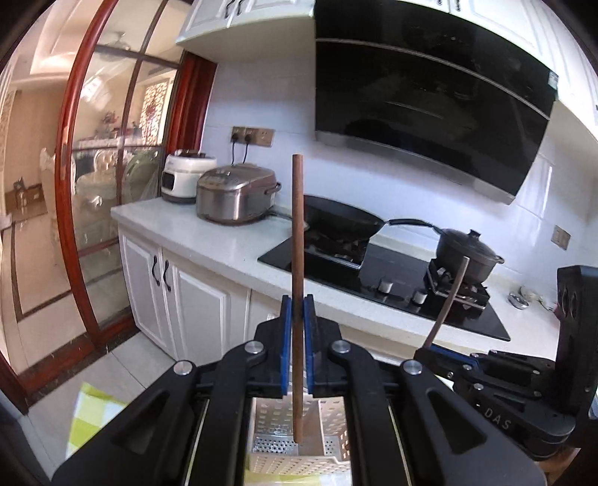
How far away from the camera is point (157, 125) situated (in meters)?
1.004

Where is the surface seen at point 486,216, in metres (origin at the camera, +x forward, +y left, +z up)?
(0.780, -0.851, 0.137)

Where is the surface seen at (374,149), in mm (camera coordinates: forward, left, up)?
(820, -301, 383)

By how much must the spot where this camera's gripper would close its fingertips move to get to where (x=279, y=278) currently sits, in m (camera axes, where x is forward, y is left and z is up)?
(0.434, 0.045, -0.044)

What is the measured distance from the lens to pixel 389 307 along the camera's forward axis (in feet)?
1.703

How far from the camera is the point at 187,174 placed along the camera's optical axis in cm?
92.2

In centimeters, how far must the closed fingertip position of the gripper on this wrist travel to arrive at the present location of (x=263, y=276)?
43.8

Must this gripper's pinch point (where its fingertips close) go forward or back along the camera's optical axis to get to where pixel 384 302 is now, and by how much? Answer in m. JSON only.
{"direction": "forward", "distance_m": 0.399}

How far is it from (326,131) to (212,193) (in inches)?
19.94

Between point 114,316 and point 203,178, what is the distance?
1104 mm

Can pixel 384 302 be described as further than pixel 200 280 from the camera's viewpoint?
No

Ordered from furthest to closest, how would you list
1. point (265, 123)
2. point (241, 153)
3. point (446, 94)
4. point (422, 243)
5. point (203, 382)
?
point (241, 153)
point (265, 123)
point (422, 243)
point (446, 94)
point (203, 382)

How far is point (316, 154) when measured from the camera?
39.21 inches

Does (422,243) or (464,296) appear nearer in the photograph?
(464,296)

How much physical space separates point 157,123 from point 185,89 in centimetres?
25.9

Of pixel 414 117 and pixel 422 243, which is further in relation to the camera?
pixel 422 243

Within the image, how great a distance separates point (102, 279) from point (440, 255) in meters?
1.604

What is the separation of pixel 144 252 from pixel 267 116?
2.798 feet

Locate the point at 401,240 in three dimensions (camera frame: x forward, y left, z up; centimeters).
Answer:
(96.5, -46.6, 2.8)

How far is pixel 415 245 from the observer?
949mm

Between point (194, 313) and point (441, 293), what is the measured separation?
32.63 inches

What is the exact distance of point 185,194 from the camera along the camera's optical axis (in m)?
0.953

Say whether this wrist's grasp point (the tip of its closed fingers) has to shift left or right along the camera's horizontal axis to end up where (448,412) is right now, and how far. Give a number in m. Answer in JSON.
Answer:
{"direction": "right", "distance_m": 0.045}

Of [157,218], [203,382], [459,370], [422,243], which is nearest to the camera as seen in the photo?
[203,382]

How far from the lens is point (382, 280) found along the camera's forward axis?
1.833ft

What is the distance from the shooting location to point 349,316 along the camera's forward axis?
1.575 ft

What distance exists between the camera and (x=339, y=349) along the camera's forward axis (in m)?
0.076
